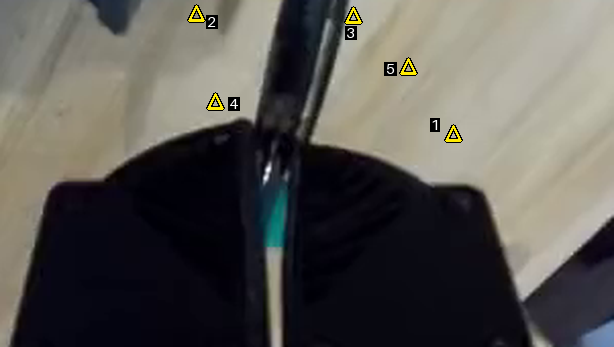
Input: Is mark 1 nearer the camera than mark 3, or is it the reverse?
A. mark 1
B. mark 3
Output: B.
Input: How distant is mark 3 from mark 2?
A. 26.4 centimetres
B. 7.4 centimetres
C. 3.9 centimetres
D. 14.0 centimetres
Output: B.
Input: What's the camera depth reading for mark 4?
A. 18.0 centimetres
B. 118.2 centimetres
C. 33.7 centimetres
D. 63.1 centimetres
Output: C.
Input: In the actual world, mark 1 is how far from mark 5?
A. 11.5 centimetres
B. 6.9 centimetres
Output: B.
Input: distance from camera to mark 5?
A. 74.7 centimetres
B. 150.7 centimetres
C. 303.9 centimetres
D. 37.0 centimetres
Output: D.
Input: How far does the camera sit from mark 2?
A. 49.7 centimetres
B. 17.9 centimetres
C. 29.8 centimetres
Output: C.
